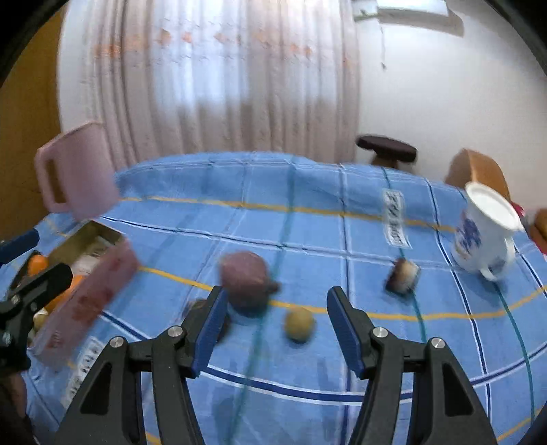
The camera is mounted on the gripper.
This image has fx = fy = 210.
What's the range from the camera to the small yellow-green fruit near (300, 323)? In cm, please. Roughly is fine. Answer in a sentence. The small yellow-green fruit near (300, 323) sits 15 cm from the camera.
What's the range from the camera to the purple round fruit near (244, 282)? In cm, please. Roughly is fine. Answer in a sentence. The purple round fruit near (244, 282) sits 16 cm from the camera.
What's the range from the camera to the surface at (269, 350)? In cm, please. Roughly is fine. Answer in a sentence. The surface at (269, 350) sits 15 cm from the camera.
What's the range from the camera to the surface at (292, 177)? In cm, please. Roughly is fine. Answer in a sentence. The surface at (292, 177) sits 31 cm from the camera.
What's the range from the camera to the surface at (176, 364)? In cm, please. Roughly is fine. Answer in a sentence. The surface at (176, 364) sits 5 cm from the camera.
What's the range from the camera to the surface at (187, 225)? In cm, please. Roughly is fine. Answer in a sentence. The surface at (187, 225) sits 29 cm from the camera.
